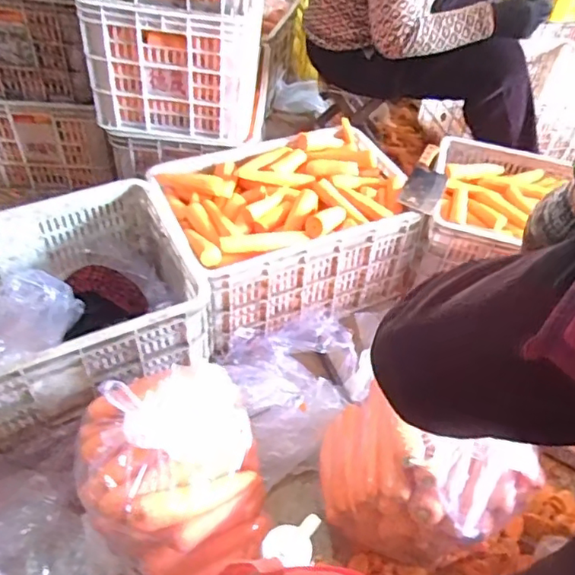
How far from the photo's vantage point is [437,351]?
439mm

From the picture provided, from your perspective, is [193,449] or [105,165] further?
[105,165]

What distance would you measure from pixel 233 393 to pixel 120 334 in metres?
0.199

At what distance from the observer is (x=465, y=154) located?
1.376 metres

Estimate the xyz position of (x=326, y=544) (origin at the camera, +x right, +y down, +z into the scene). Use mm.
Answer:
(70, 457, 1017)

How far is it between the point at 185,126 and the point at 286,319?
490mm

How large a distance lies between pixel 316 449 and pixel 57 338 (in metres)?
0.529

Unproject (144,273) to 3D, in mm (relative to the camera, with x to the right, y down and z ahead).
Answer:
(-294, -29, 1173)

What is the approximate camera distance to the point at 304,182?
4.082 feet

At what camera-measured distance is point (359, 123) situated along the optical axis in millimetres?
1746

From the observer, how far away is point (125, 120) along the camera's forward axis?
1257 mm

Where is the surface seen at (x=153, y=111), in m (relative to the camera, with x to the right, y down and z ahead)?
(-0.294, -0.386, 1.241)

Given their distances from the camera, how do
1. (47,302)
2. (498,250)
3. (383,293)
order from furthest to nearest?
(383,293), (498,250), (47,302)

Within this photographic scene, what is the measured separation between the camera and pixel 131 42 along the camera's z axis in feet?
3.669

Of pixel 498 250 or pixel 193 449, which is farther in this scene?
pixel 498 250

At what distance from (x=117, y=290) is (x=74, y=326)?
10.5 cm

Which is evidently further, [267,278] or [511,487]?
[267,278]

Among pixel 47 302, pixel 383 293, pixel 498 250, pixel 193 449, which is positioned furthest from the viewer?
pixel 383 293

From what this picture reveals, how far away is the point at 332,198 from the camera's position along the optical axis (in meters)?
1.196

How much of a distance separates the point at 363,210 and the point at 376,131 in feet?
2.271

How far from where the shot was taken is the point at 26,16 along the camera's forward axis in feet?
3.910

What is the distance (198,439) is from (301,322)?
462 mm

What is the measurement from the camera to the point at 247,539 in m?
0.910
